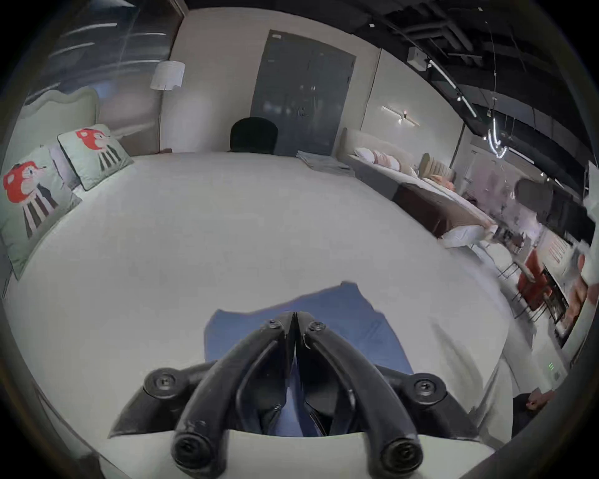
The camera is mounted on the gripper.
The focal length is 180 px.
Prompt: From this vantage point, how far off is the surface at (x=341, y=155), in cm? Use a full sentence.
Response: The surface at (x=341, y=155) appears at a camera distance of 269.8 cm.

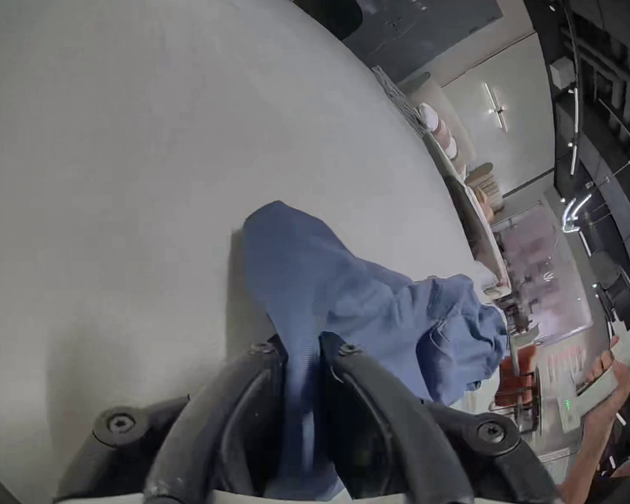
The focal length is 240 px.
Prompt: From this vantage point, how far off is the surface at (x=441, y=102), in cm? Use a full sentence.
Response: The surface at (x=441, y=102) appears at a camera distance of 233.0 cm.

